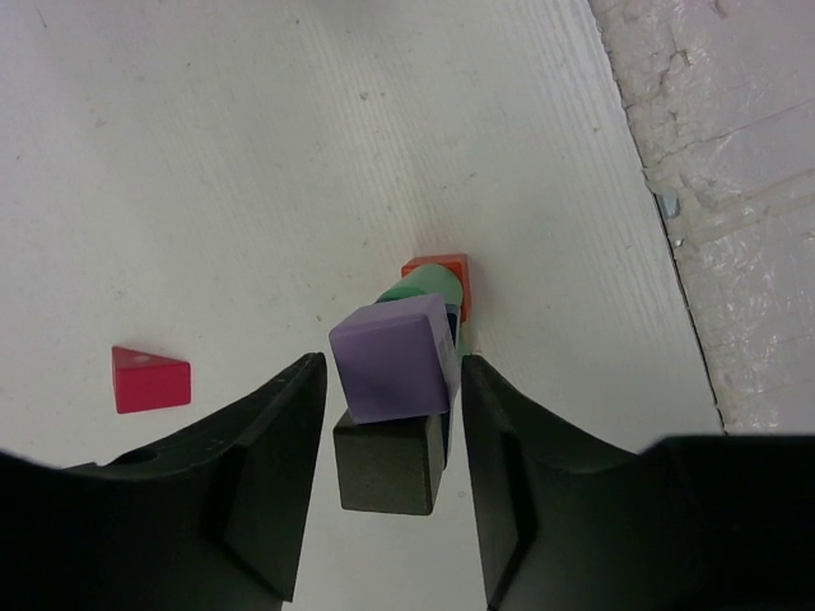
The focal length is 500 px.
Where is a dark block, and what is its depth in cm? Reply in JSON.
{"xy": [389, 461], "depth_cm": 14.4}
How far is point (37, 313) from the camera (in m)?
0.327
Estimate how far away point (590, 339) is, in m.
0.256
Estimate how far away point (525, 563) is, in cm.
6.5
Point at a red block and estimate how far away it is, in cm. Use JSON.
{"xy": [148, 381], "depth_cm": 30.0}
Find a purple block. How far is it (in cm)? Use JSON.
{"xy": [395, 353], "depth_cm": 13.7}
